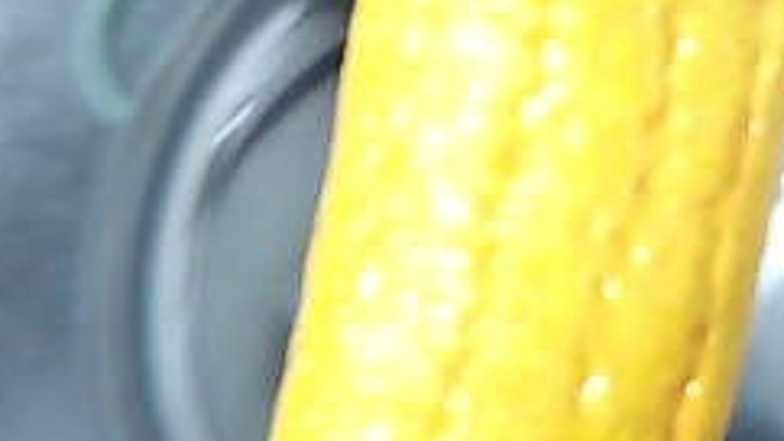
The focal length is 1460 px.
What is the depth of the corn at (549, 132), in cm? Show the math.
Actual size ≈ 3.5 cm
Edge pixels: (339, 93), (779, 176)
Size in pixels = sqrt((779 - 339)^2 + (176 - 93)^2) = 448 px
Distance = focal length * actual size / size in pixels = 1460 * 3.5 / 448 = 11.4 cm
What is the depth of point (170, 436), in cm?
31.6
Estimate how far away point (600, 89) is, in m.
0.11
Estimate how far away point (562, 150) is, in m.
0.11
